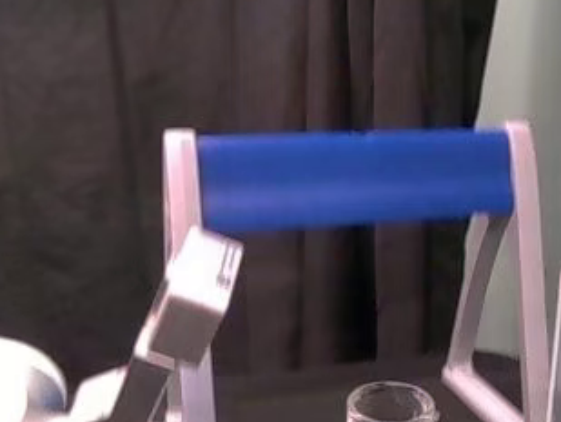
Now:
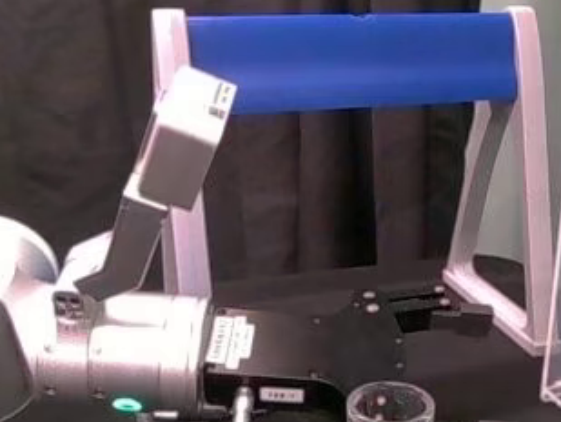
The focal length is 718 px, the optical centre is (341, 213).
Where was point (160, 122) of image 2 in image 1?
[171, 291]
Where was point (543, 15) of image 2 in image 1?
[542, 105]
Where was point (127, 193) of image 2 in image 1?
[139, 351]
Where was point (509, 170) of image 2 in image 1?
[507, 270]
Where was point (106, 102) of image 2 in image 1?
[115, 185]
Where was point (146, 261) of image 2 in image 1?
[152, 407]
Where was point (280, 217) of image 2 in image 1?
[283, 300]
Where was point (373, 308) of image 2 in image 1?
out of view
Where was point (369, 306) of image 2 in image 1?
out of view
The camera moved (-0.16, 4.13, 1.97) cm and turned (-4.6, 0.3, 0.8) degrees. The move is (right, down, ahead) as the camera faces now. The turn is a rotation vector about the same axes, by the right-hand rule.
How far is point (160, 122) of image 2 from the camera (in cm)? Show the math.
In image 1: (171, 291)
Lens distortion: small
Without the rotation = (171, 291) rotated by (4.6, -0.3, -0.8) degrees = (169, 235)
Shift in y = 235 - 122 = 113 px
Pixels from centre = 235 - 213 = 22 px
Depth = (focal length · move down - pixels from centre · move ahead) / shift = (718 · 4.13 - 22 · 1.97) / 113 = (2965.34 - 43.34) / 113 = 2922 / 113 = 25.9 cm
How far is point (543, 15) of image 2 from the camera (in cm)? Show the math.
In image 1: (542, 105)
Lens distortion: small
Without the rotation = (542, 105) rotated by (4.6, -0.3, -0.8) degrees = (539, 43)
Shift in y = 43 - 15 = 28 px
Pixels from centre = 43 - 213 = -170 px
Depth = (focal length · move down - pixels from centre · move ahead) / shift = (718 · 4.13 - (-170) · 1.97) / 28 = (2965.34 - (-334.9)) / 28 = 3300.24 / 28 = 117.9 cm
